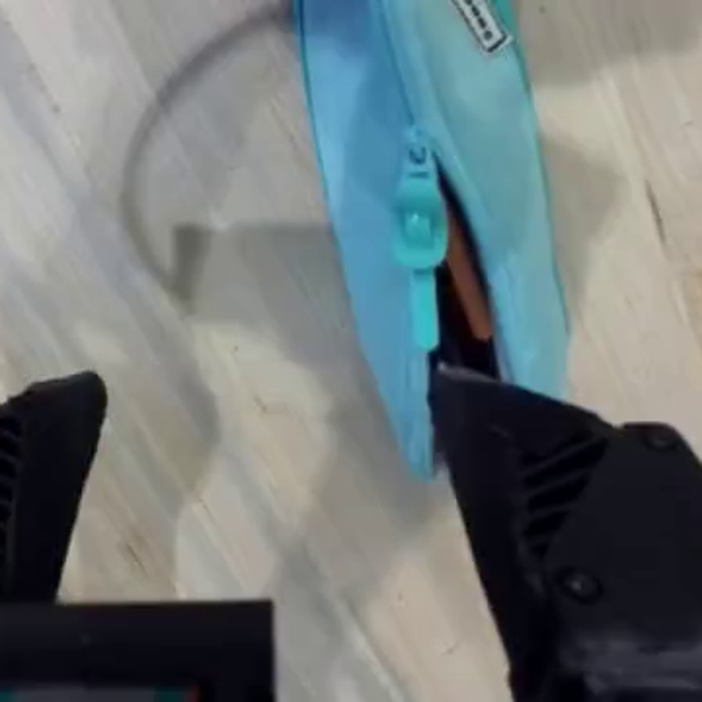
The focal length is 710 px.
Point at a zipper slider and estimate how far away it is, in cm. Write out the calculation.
Location: (420, 246)
Edges: (421, 135), (421, 348)
Size in pixels = 348 - 135 = 213 px
Real size ≈ 7.3 cm
Distance from the camera = focal length · real size / size in pixels = 710 · 7.3 / 213 = 24.3 cm
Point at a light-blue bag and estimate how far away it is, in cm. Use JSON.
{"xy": [412, 61], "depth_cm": 22.0}
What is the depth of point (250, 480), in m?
0.41
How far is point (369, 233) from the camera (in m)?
0.28
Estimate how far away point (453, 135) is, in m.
0.22
